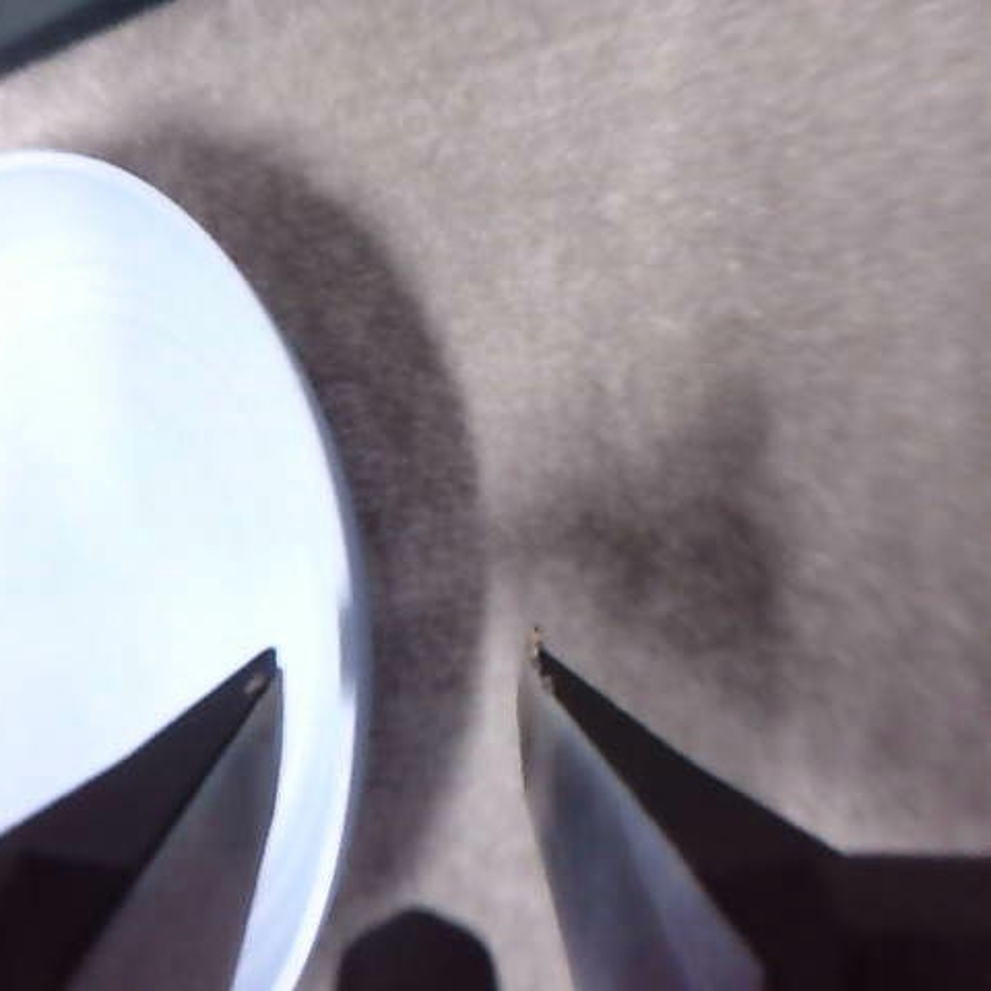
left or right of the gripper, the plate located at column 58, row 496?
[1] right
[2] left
[2]
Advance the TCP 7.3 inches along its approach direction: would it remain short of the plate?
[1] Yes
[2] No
[2]
